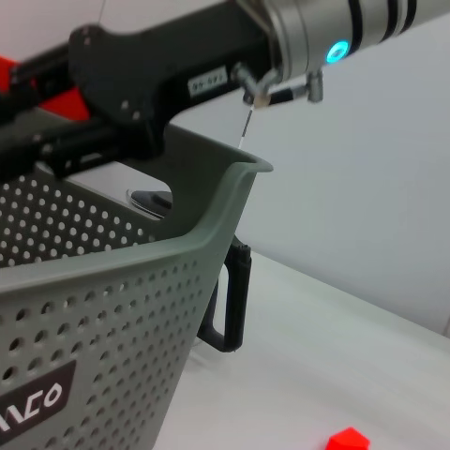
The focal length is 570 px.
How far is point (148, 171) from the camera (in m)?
0.374
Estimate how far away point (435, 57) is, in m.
0.788
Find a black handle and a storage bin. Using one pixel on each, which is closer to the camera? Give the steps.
Black handle: at (233, 304), depth ≈ 47.0 cm
Storage bin: at (101, 320), depth ≈ 22.0 cm
Depths: 22.0 < 47.0
Closer: storage bin
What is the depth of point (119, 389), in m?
0.256
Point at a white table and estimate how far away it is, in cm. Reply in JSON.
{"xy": [382, 376], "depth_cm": 59.9}
